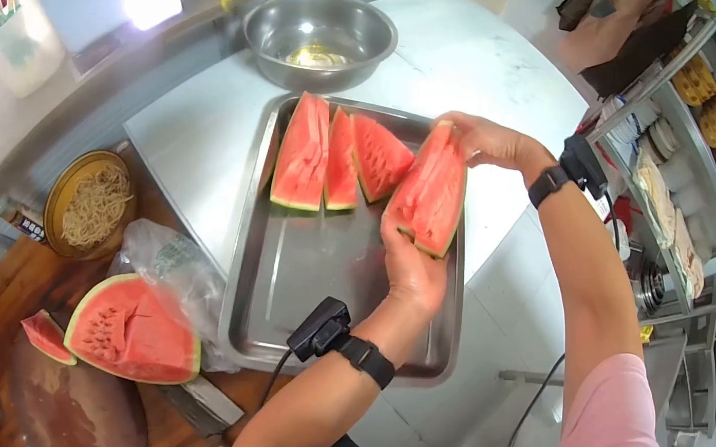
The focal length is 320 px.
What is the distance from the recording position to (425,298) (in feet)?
1.006

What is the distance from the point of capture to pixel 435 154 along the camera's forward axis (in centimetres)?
36.0

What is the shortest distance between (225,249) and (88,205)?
27.5cm

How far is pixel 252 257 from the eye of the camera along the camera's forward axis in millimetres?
371

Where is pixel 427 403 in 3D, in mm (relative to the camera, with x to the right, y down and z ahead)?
(307, 725, 1121)

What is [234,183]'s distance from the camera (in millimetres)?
434

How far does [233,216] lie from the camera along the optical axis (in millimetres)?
418

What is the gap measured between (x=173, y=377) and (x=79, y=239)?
29.8cm

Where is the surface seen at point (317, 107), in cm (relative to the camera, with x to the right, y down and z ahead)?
(-5.1, -15.7, 40.4)

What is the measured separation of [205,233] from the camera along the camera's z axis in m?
0.400

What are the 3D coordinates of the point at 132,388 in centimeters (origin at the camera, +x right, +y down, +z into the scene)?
(-35.2, 26.0, 35.5)

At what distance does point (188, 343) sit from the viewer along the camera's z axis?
35.4 cm

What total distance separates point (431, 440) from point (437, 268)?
1.124 metres

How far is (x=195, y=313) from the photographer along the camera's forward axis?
358 millimetres

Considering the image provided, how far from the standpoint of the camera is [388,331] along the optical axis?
28.1cm
